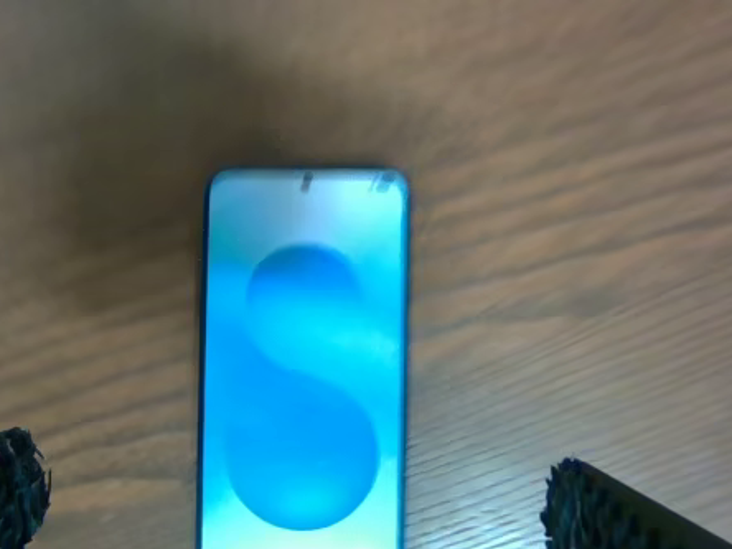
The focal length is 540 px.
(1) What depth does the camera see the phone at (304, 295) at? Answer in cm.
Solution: Approximately 19.4 centimetres.
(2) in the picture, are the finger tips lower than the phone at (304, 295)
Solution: Yes.
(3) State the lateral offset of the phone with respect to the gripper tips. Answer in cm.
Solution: 0.4 centimetres right.
